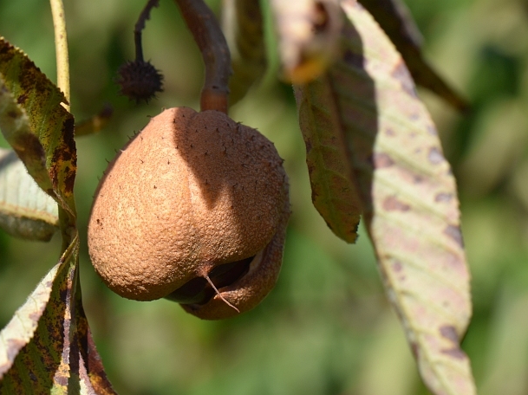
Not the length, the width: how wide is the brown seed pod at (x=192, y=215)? 47 millimetres
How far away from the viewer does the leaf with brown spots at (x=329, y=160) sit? 240 millimetres
